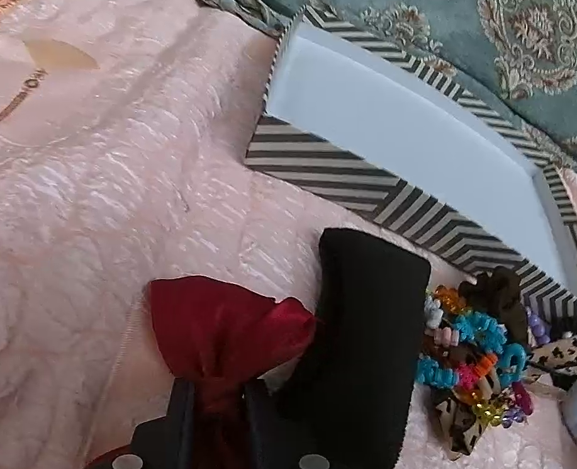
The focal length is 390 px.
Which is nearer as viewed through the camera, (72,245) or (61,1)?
(72,245)

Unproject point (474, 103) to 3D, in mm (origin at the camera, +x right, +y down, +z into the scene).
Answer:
(204, -146, 369)

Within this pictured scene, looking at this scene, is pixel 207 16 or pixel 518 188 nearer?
pixel 207 16

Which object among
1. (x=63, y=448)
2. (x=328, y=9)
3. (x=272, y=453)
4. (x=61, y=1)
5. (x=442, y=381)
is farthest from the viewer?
(x=328, y=9)

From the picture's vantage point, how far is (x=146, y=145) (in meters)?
0.163

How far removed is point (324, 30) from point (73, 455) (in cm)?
38.2

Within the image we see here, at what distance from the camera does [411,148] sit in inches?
11.65

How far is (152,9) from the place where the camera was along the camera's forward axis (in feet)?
1.000

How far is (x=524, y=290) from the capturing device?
0.764 feet

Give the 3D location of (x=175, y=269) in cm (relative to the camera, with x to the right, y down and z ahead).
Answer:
(-4.6, 1.4, 15.2)

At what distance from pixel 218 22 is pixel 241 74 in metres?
0.096

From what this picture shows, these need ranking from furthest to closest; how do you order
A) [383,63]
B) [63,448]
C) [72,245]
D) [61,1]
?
[383,63]
[61,1]
[72,245]
[63,448]

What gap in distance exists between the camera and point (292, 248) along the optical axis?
0.186 m

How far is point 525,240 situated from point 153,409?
327 mm

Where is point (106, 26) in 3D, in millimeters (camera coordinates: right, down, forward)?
(-140, -184, 268)

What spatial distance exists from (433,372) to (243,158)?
0.142 metres

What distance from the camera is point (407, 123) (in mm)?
320

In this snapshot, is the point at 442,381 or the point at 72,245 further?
the point at 442,381

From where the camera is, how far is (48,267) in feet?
0.393

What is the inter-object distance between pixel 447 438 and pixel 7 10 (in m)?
0.441

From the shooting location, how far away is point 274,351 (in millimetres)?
119

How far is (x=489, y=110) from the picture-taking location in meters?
0.370

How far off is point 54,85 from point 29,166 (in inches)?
4.52
